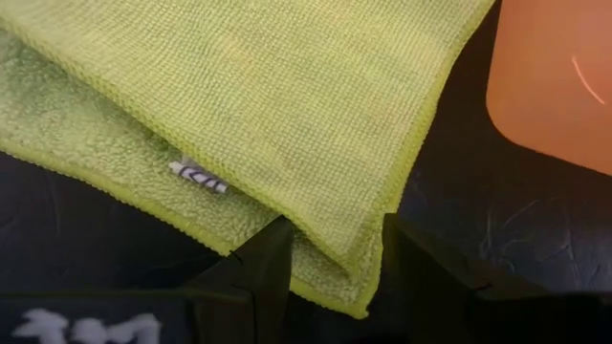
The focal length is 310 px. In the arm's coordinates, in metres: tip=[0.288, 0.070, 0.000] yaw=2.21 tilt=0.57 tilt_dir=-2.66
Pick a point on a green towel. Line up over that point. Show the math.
Green towel: pixel (283, 89)
Spot straight below the gripper: (334, 226)
Gap right in the picture ≈ -0.021 m
Gap up in the picture ≈ 0.053 m
Picture right, in the arm's axes = (cos(yaw), sin(yaw)) = (cos(2.21), sin(2.21)) = (-0.597, 0.803)
Picture up, in the arm's axes = (-sin(yaw), cos(yaw)) = (-0.803, -0.597)
Move = gap right · picture right + gap up · picture up = -0.021 · (-0.597, 0.803) + 0.053 · (-0.803, -0.597) = (-0.030, -0.049) m
New position = tip + move = (0.288, 0.070) + (-0.030, -0.049) = (0.258, 0.021) m
Length of the move = √((-0.030)² + (-0.049)²) = 0.057 m
Already lined up (within 0.02 m)? 0.057 ≥ 0.02, so no
